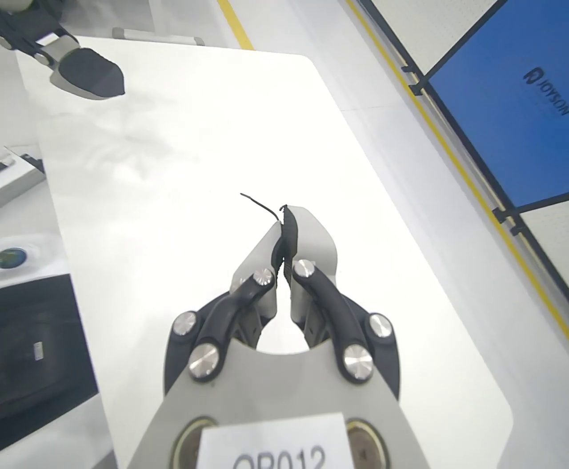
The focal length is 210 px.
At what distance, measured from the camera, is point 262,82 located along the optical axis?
1.527 feet

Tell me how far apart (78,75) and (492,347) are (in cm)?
208.8

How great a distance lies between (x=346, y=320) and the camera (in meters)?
0.065

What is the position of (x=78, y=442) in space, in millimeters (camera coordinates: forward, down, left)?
(631, 722, 691)

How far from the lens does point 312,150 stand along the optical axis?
1.473 feet

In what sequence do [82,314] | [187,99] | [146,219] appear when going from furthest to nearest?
[187,99] → [146,219] → [82,314]

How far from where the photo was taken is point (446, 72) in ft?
5.800

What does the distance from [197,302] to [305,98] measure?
1.667 ft

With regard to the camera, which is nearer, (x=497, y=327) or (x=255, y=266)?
(x=255, y=266)

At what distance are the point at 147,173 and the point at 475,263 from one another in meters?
2.002

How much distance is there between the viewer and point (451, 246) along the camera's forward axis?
4.760 feet

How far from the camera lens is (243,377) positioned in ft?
0.178

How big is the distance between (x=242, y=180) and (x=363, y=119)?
160.0 centimetres

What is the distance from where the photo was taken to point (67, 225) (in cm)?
25.6

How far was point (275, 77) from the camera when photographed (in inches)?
19.19

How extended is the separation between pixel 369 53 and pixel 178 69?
7.324ft

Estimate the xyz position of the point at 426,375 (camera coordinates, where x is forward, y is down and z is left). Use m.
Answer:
(0.362, 0.276, -0.252)

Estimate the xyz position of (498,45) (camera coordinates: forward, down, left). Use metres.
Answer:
(1.478, -1.323, -1.559)

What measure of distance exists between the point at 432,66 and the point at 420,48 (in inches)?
8.45

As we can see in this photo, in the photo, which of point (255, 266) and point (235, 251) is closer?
point (255, 266)

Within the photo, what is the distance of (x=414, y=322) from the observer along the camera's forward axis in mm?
390

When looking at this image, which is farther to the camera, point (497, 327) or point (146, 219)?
point (497, 327)

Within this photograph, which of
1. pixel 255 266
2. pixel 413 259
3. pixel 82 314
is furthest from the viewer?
pixel 413 259
